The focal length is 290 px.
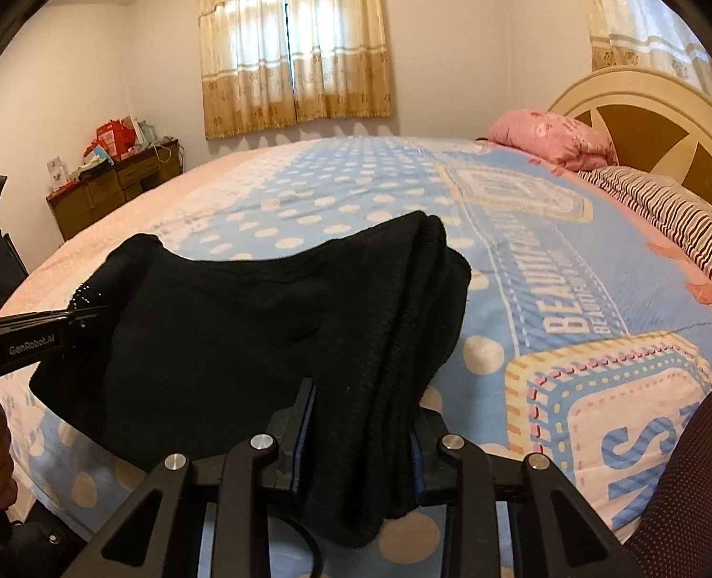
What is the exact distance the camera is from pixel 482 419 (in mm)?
145

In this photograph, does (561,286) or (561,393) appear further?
(561,286)

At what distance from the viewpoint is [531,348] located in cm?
17.5

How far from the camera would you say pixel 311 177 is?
1.909 feet

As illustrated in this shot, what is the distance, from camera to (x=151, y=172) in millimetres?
1786

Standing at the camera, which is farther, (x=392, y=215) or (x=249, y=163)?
(x=249, y=163)

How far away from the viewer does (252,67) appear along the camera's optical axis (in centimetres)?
169.5

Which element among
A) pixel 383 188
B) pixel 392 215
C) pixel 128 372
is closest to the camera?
pixel 128 372

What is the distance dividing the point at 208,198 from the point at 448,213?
18.65 inches

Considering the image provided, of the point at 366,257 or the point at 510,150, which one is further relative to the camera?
the point at 510,150

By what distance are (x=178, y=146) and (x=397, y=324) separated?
281.2 centimetres

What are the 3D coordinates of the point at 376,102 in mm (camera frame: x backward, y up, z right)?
(-1855, 1392, 153)

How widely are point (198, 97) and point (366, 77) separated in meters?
1.405

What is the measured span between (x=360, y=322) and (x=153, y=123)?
3029mm

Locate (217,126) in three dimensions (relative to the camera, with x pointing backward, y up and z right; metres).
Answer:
(-1.956, 1.365, -1.129)

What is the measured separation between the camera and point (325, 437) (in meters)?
0.082

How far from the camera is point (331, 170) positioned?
619mm

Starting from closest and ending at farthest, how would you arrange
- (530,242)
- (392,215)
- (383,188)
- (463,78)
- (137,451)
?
(137,451) < (530,242) < (392,215) < (383,188) < (463,78)

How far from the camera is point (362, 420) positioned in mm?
80

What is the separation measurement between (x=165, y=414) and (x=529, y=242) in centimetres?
36.5

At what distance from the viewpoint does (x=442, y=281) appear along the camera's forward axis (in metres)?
0.117

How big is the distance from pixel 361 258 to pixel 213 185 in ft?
2.307

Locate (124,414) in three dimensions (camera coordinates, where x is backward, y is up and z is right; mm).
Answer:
(-113, -66, -128)
